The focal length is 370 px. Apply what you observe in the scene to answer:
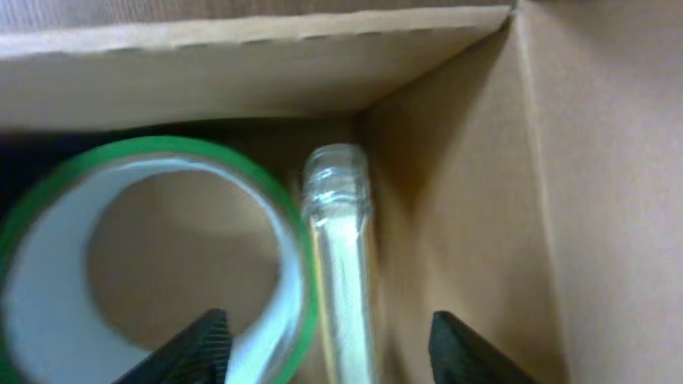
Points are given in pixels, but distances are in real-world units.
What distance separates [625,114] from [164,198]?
151 mm

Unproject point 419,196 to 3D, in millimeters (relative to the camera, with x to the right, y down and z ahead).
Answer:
(27, 2, 128)

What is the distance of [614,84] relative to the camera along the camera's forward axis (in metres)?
0.080

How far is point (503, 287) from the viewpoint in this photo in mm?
95

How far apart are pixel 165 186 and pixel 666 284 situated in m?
0.161

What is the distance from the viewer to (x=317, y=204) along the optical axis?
86 millimetres

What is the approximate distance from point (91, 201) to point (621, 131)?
0.149m

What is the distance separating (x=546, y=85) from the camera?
0.252ft

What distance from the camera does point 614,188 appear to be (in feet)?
0.268

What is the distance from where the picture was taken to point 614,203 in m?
0.082

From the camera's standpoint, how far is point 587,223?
0.080 m

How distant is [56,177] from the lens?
0.092 m

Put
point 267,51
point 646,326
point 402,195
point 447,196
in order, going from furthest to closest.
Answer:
point 402,195
point 447,196
point 646,326
point 267,51

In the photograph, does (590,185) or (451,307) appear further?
(451,307)

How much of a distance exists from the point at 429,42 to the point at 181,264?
127 mm

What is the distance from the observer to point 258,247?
0.520 feet

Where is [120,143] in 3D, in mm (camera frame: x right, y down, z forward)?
(-59, -13, 97)

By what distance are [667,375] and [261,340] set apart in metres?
0.120

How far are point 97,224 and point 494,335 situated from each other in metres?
0.145

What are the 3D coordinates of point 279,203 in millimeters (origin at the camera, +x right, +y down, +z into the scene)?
(-19, 3, 110)

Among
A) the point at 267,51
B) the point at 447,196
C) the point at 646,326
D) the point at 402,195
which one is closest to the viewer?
the point at 267,51

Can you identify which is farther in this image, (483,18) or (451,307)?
(451,307)
